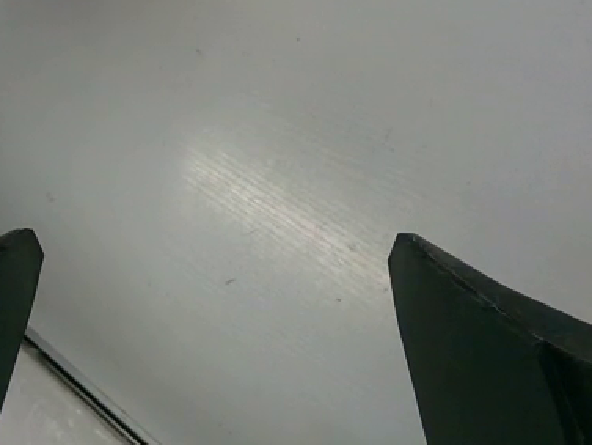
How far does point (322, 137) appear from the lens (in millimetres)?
415

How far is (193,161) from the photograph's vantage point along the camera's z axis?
0.43m

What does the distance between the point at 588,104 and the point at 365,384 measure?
0.698 ft

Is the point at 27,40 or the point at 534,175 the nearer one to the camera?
the point at 534,175

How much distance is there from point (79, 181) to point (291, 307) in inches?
7.53

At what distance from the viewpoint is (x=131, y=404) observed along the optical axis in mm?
403

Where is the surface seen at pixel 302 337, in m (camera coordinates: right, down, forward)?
(0.003, 0.070, 0.387)

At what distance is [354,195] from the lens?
401 mm

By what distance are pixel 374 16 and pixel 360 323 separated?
0.688 ft

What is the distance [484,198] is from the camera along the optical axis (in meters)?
0.38

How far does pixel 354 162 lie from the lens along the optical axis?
0.41 m

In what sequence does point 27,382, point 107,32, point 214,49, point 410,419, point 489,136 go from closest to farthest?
point 410,419, point 489,136, point 27,382, point 214,49, point 107,32

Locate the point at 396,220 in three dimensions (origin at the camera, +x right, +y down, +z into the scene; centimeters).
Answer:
(6.1, -0.2, 39.1)

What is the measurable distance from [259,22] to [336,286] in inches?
8.02

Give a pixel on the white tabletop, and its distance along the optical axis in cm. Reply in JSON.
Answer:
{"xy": [349, 30], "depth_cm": 43.0}

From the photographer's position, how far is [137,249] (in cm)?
42.9

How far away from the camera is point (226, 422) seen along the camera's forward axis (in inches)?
15.20
